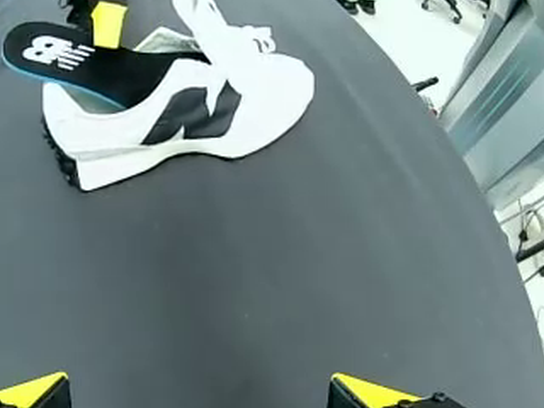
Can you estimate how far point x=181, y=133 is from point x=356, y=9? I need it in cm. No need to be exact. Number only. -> 226
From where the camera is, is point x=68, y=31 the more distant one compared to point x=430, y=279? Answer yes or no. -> no
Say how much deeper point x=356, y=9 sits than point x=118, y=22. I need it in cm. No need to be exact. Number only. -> 183
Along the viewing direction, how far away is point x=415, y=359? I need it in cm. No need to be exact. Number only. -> 32
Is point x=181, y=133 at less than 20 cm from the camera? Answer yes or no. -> no
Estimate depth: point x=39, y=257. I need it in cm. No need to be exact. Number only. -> 28
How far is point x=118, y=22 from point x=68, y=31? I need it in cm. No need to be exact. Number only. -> 4
